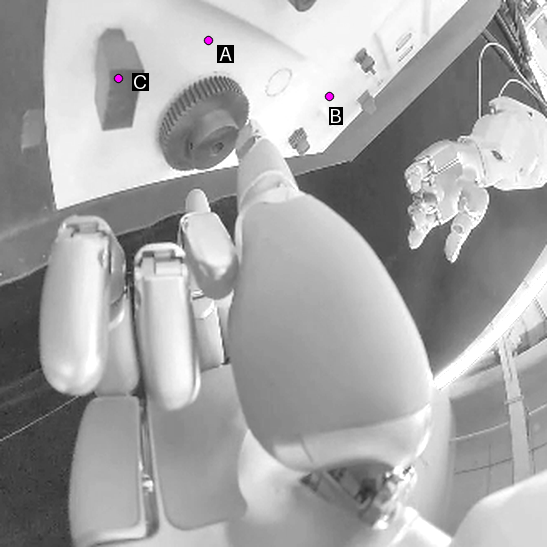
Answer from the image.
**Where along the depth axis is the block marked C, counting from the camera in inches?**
Approximately 1.9 inches

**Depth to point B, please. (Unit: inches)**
Approximately 8.3 inches

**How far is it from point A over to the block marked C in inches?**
Approximately 2.1 inches

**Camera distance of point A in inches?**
Approximately 3.1 inches

